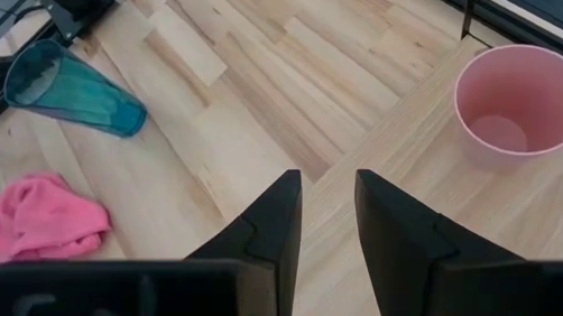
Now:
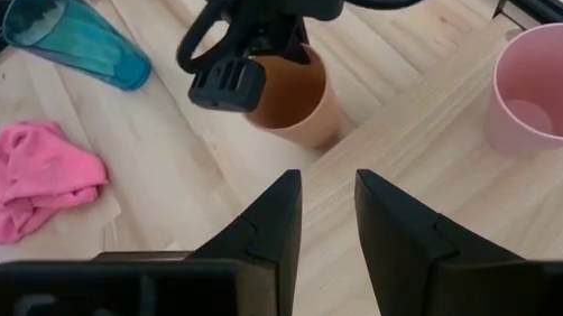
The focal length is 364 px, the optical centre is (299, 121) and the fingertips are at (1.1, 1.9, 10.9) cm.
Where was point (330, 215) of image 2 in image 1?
[328, 240]
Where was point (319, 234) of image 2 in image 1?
[318, 260]
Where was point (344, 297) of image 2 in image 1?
out of view
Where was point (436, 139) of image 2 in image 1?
[419, 160]
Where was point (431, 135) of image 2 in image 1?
[414, 156]
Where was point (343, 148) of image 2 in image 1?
[333, 175]
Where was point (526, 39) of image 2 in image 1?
[482, 61]
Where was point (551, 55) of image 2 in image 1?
[508, 73]
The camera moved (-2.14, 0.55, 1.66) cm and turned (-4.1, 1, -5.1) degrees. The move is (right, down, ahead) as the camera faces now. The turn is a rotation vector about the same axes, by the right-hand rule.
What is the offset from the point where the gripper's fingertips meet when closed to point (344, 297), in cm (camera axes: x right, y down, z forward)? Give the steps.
Match in image 1: out of view, so can't triangulate
Depth ≈ 32.2 cm
Right of the camera ≈ 4.1 cm
Down from the camera ≈ 15.7 cm
Offset = (right, down, depth) - fingertips = (4.1, 15.7, 32.2) - (1.1, 1.9, 10.9) = (3.0, 13.8, 21.3) cm
Between the fingers? no
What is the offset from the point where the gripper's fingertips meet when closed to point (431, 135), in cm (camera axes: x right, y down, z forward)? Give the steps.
Match in image 1: (414, 156)
Lens distortion: small
With the camera's turn undone = (414, 156) rotated by (4.1, -1, 5.1) degrees = (404, 139)
Disparity in x = 404 - 431 = -27 px
Pixels from centre = 404 - 299 = 105 px
Depth = (focal length · move right - pixels from centre · move ahead) / disparity = (364 · (-2.14) - 105 · 1.66) / (-27) = (-778.96 - 174.3) / (-27) = -953.26 / (-27) = 35.3 cm
Right of the camera = (x - centre x) · depth / focal length = (431 - 299) · 35.3 / 364 = 12.8 cm
Down from the camera = (y - centre y) · depth / focal length = (135 - 121) · 35.3 / 364 = 1.4 cm
Offset = (right, down, depth) - fingertips = (12.8, 1.4, 35.3) - (1.1, 1.9, 10.9) = (11.7, -0.5, 24.4) cm
Between the fingers? no
